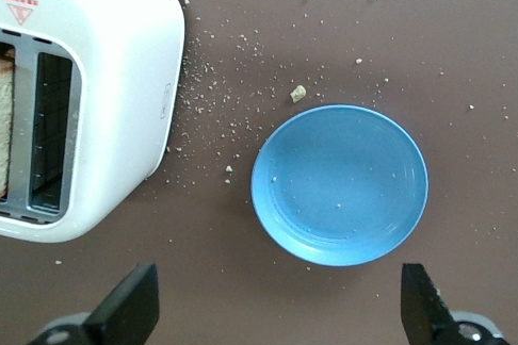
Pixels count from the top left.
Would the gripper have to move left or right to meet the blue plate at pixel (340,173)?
Should be right.
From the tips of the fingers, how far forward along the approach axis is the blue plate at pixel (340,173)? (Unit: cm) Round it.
Around 31 cm to go.
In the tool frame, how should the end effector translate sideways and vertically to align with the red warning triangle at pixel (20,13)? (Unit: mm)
It's 185 mm left and 122 mm up in the gripper's frame.
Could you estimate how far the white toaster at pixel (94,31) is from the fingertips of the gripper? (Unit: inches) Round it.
9 in.
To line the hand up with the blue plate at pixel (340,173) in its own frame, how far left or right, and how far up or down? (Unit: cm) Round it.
Aligning the claw with the blue plate at pixel (340,173) in the tool frame takes 5 cm right and 3 cm down.
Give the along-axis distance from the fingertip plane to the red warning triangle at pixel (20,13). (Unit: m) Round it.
Roughly 0.13 m ahead of the tips.
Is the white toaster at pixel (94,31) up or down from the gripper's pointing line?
For pointing at the white toaster at pixel (94,31), the required vertical shift in the gripper's own frame is up.
